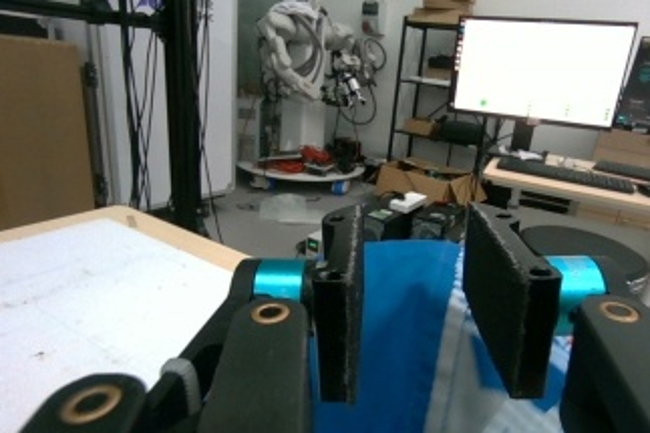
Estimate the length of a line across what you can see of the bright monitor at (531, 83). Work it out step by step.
True size ≈ 60.1 cm
Endpoints: (453, 80), (620, 87)
Apparent size = √((620 − 453)² + (87 − 80)²) = 167 px
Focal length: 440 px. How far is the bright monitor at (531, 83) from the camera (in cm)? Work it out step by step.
Depth = focal length × true size ÷ apparent size = 440 × 60.1 ÷ 167 = 158.3 cm
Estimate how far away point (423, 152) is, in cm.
357.8
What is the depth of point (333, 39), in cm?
323.6
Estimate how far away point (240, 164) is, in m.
3.137
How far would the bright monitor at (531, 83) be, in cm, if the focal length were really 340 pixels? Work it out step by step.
Depth = focal length × true size ÷ apparent size = 340 × 60.1 ÷ 167 = 122.4 cm
